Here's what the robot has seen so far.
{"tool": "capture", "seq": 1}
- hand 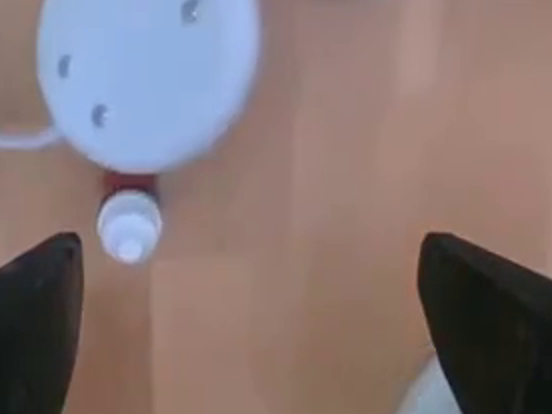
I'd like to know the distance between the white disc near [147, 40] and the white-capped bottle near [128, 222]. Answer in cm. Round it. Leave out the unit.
5
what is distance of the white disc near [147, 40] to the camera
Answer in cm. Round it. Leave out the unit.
16
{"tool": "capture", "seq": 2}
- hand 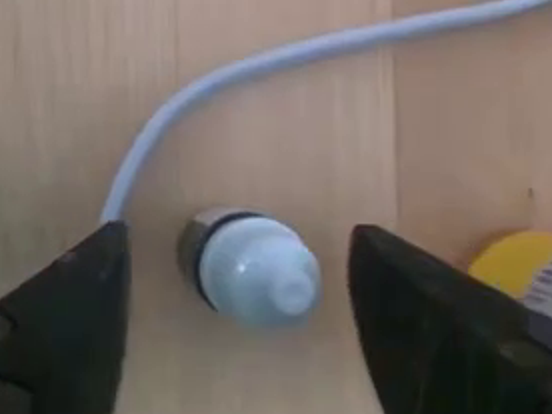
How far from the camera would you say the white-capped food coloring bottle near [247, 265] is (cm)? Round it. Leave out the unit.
10
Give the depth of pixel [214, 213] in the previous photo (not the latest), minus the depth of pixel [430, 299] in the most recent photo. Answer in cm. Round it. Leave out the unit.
13
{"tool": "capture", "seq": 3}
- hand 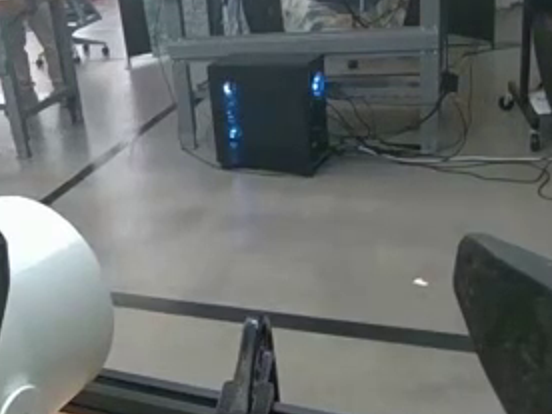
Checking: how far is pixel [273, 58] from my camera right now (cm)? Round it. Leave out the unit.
264
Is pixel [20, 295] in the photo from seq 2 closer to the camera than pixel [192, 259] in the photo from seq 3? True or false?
true
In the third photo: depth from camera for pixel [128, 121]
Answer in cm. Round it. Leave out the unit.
358
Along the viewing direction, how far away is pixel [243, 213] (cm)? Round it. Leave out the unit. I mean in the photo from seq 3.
251
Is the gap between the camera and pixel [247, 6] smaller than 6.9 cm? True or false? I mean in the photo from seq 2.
false
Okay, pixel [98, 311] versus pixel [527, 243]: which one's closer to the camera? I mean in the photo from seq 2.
pixel [98, 311]
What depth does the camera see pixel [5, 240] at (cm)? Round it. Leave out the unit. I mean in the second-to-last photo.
13
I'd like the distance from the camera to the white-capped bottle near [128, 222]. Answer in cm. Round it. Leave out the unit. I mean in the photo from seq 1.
17
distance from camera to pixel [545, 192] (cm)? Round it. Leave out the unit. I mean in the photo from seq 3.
255
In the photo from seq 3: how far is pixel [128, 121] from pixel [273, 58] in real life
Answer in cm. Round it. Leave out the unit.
125
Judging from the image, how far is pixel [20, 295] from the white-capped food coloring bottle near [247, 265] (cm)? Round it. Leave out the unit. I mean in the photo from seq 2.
3
